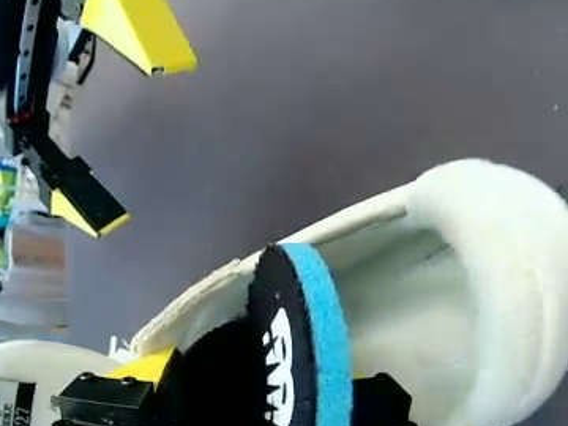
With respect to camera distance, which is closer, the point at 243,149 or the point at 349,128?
the point at 349,128

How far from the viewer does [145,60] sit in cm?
8.1

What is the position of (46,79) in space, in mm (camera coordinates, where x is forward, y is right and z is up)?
(139, -128, 77)

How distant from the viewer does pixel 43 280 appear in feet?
5.458

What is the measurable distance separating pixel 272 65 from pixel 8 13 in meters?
0.186

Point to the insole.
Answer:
(286, 368)

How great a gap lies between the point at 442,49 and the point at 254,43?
158mm

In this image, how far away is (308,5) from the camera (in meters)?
0.223

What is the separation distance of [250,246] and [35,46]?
0.596 ft

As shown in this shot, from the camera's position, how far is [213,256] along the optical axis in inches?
9.57

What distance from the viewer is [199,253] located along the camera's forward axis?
0.255m

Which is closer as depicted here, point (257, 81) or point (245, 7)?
point (257, 81)

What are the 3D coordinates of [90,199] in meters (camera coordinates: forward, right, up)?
(0.141, -0.092, 0.007)

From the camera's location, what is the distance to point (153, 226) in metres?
0.304

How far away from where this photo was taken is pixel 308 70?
0.703ft

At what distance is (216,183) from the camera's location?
0.833ft

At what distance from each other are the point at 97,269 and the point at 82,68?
512 millimetres

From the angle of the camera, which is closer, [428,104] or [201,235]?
[428,104]
